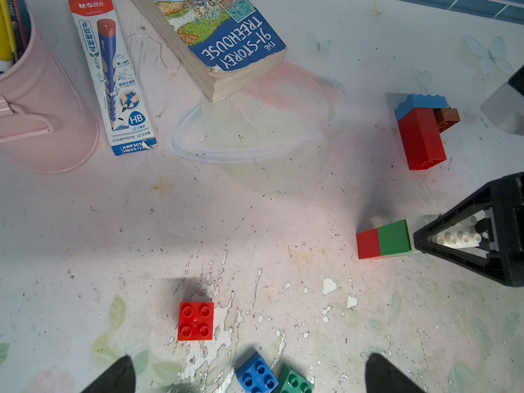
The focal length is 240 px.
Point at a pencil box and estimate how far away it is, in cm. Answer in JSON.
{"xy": [115, 79], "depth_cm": 27.2}
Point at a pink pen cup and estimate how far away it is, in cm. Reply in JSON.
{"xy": [12, 109], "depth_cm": 16.6}
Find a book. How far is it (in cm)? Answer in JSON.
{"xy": [223, 43], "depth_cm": 29.3}
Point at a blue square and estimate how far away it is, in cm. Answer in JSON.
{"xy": [257, 379], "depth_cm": 24.0}
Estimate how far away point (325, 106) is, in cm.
34.5
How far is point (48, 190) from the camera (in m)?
0.249
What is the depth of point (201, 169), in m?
0.287
